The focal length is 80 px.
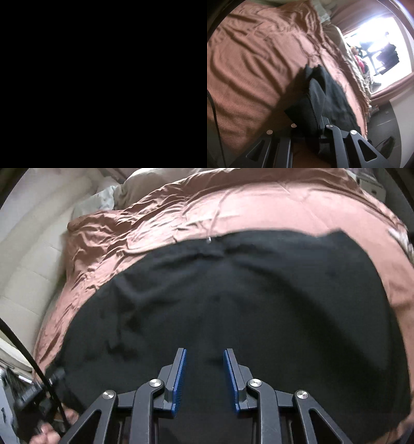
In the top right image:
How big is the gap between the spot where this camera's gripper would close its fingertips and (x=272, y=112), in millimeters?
76

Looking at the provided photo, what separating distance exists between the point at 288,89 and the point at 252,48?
14.9 centimetres

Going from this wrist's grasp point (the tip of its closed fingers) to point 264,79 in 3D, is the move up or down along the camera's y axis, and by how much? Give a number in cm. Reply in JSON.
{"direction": "up", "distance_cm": 5.6}

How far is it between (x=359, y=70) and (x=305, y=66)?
1.651 m

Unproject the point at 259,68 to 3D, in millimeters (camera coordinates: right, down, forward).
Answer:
(-115, -47, 147)

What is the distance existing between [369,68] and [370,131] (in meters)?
1.469

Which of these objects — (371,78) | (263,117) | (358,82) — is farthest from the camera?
(371,78)

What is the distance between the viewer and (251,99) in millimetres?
112

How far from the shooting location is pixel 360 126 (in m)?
0.572

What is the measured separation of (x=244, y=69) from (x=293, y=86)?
0.130 m

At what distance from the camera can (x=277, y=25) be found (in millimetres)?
262

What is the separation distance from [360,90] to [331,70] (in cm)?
57.0

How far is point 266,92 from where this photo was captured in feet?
0.470

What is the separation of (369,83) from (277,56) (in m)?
2.222

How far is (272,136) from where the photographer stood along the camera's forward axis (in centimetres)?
6.1

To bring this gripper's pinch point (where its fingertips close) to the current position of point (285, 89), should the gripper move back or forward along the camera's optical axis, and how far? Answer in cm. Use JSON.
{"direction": "forward", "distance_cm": 5.4}

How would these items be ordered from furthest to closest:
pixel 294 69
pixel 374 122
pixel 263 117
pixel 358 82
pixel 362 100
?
pixel 374 122, pixel 358 82, pixel 362 100, pixel 294 69, pixel 263 117

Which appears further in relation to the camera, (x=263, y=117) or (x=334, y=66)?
(x=334, y=66)

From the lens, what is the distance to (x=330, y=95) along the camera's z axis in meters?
0.288

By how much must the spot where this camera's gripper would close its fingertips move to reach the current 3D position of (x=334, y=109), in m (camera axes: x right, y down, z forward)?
(0.085, 0.037, 0.141)

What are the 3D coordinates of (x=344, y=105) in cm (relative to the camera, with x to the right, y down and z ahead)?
(15.9, 7.3, 34.9)

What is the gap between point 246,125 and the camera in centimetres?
9.0

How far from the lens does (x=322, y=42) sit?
0.603 metres

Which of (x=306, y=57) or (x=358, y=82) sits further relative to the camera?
(x=358, y=82)

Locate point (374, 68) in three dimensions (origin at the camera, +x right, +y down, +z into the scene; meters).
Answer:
(2.009, -0.691, 1.868)

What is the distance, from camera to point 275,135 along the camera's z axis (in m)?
0.064

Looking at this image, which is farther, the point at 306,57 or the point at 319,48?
the point at 319,48
